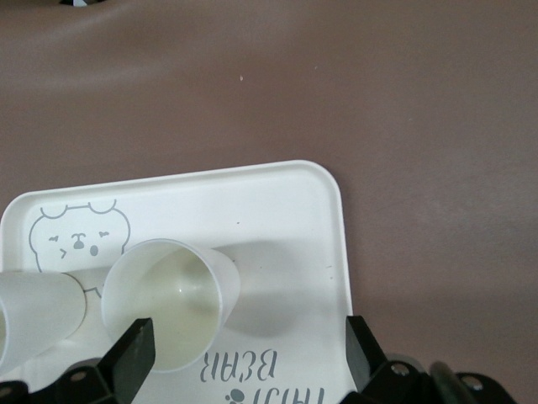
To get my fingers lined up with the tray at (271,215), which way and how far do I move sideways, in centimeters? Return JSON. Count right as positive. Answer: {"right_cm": 1.3}
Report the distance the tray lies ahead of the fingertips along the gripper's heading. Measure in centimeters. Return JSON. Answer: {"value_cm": 10.9}
